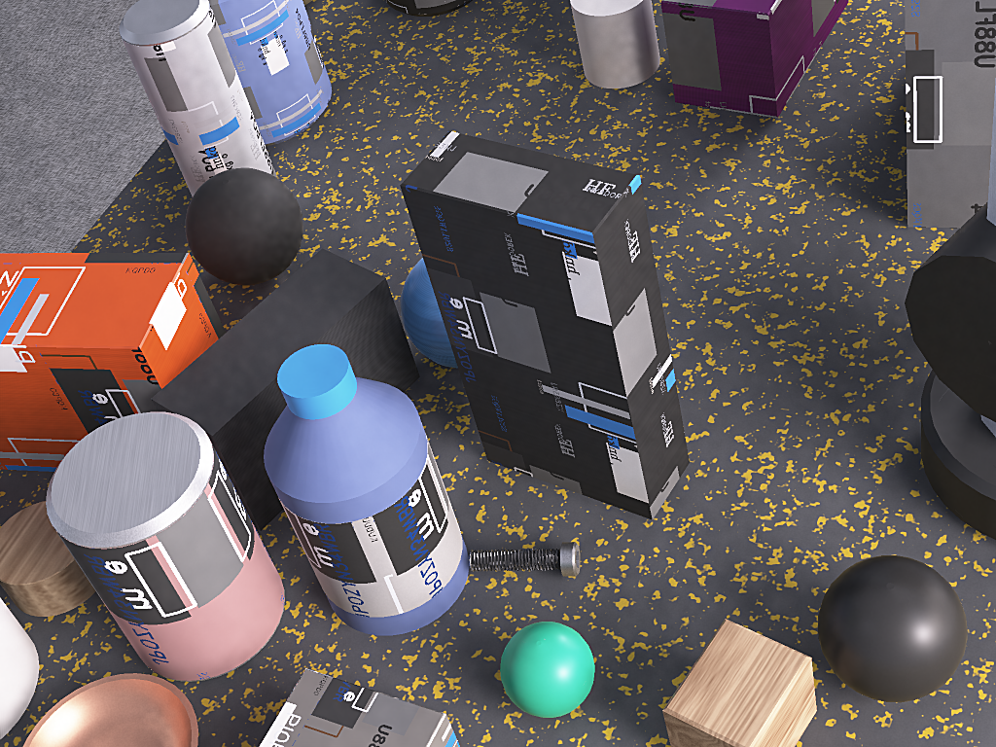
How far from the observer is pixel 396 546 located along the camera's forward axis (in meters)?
0.65

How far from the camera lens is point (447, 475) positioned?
29.73 inches

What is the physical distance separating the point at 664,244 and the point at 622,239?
0.24 meters

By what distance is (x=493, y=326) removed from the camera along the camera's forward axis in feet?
2.19

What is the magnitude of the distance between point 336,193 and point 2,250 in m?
1.60

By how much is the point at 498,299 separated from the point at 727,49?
303 mm

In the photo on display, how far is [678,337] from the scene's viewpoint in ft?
2.58

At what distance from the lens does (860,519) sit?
687 mm

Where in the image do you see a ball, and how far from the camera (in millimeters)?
[547,669], 623 millimeters

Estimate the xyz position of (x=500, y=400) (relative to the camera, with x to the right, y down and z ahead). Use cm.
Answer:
(0.1, 1.2, 70.8)

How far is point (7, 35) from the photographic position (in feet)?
9.32

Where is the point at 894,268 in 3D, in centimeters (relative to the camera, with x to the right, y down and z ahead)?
(20.5, -5.4, 79.1)

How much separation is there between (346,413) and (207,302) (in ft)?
0.61

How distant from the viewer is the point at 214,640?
0.68m

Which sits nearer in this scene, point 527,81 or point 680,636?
point 680,636

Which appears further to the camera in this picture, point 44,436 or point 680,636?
point 44,436

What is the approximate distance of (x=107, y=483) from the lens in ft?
2.11

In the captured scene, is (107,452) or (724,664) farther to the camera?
(107,452)
